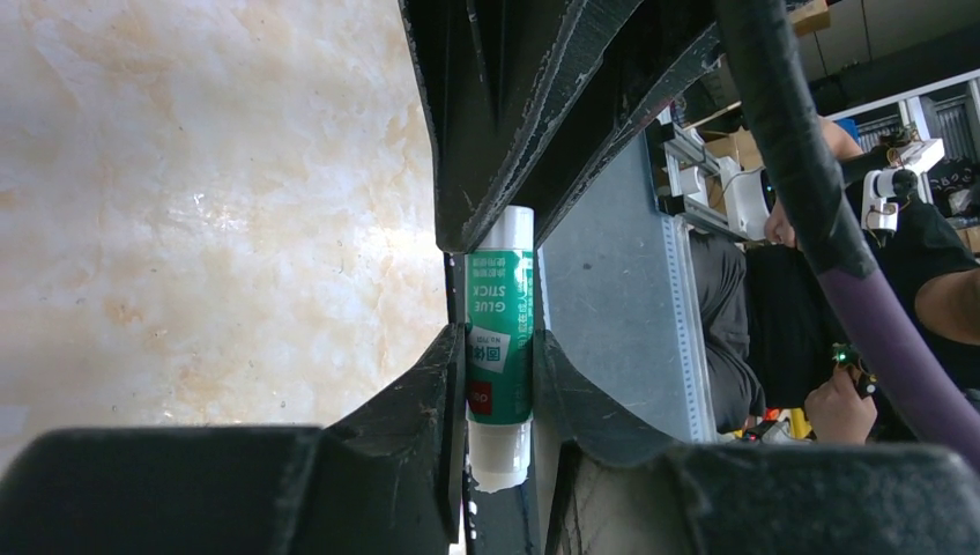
Prompt: Find the real distance, not the image one, between the white cap located at (498,442) and the green-labelled glue stick located at (502,260).
[A] 0.012 metres [B] 0.100 metres [C] 0.049 metres [D] 0.024 metres
Response: [C]

Prompt: Hey, how wide's the white cap located at (498,442)?
[A] 0.017 metres [B] 0.035 metres
Response: [A]

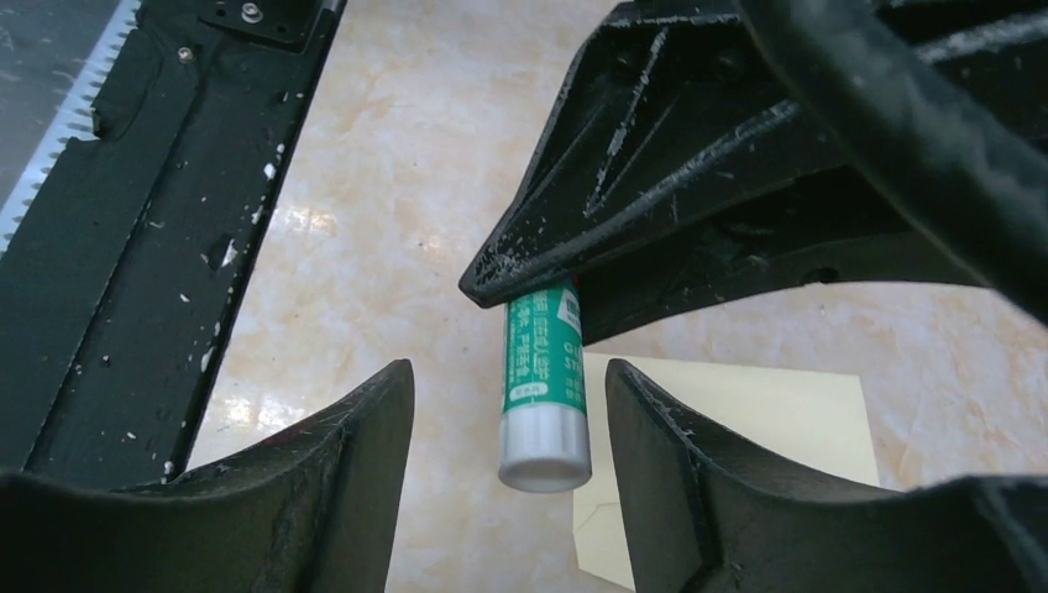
Prompt: Find the real distance, not the image one, between the small white cylindrical cap located at (544,466) and the envelope located at (795,410).
[A] 0.324 metres [B] 1.354 metres [C] 0.663 metres
Response: [A]

Prompt: Hey, how wide's the small white cylindrical cap?
Response: 0.018 metres

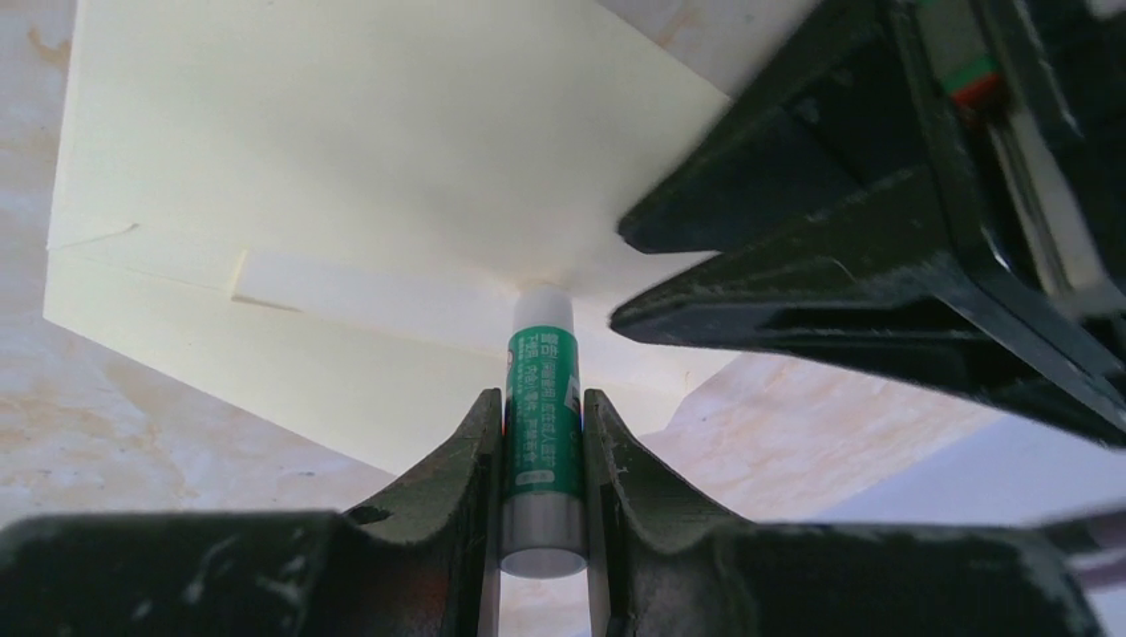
Prompt: Find the real distance, not the image one, between the glue stick located at (545,511) and the envelope located at (349,165).
[A] 0.091 metres [B] 0.172 metres [C] 0.048 metres [D] 0.326 metres
Response: [A]

Prompt: Hey, how wide's the glue stick?
Response: 0.014 metres

